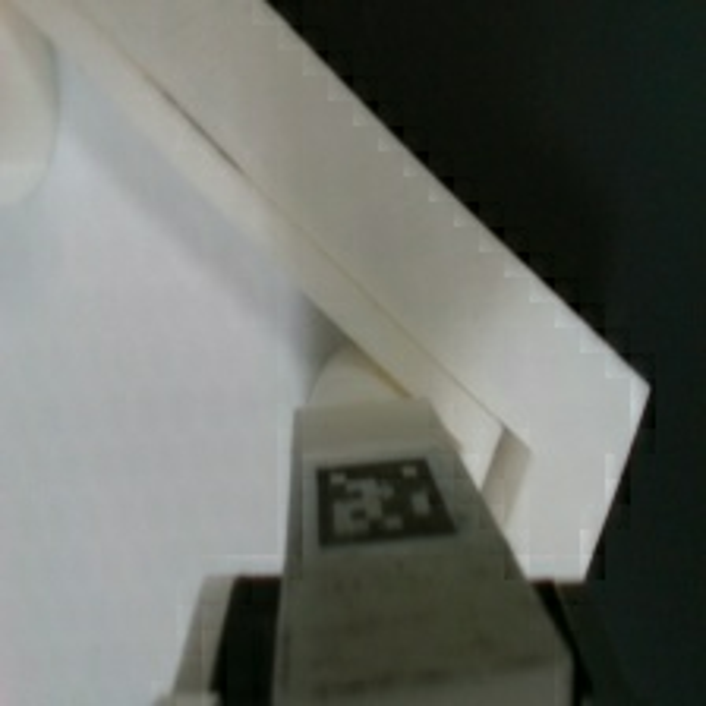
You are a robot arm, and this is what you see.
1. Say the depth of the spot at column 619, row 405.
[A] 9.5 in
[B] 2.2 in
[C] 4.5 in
C
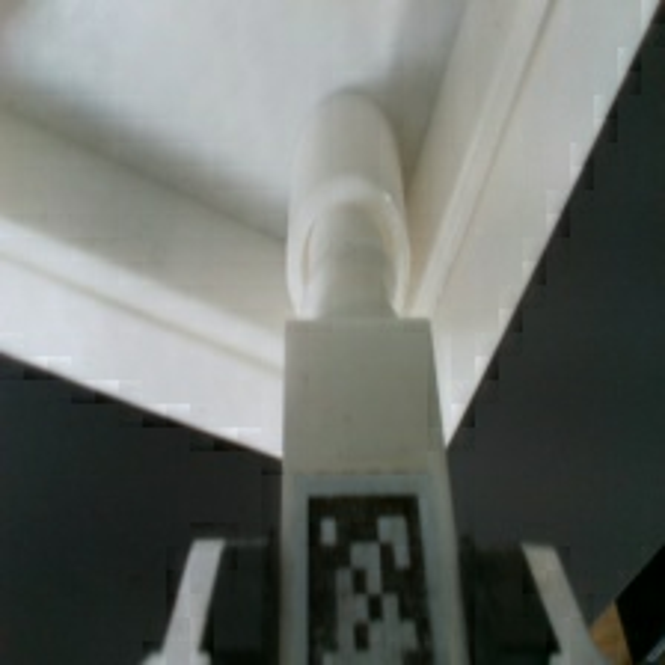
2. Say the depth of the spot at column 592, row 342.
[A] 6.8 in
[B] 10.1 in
A
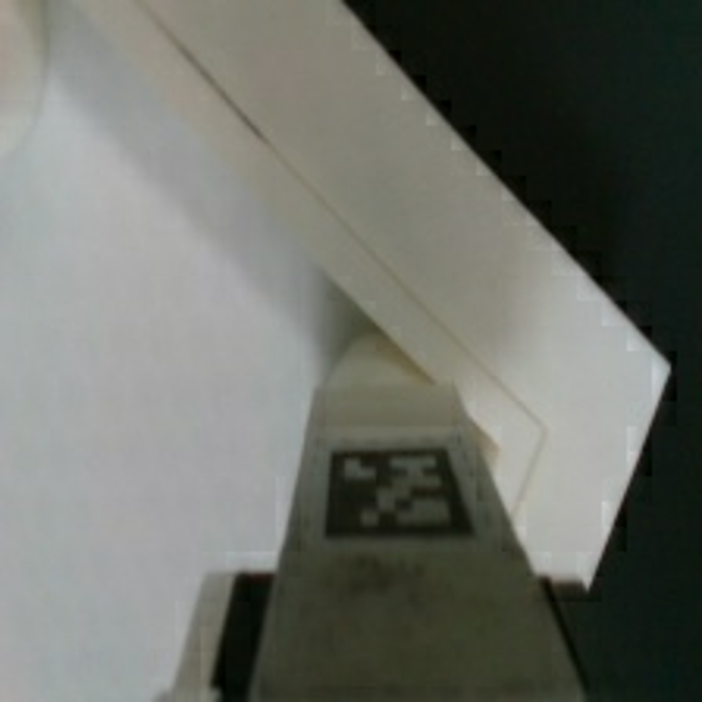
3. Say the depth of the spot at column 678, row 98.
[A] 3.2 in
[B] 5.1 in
B
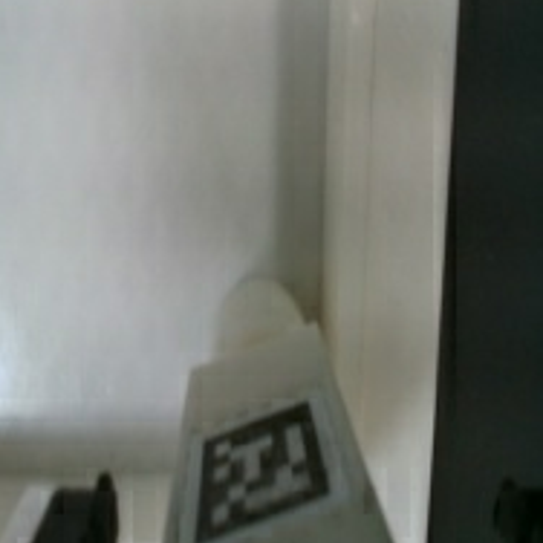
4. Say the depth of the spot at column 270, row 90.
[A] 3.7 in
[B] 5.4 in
B
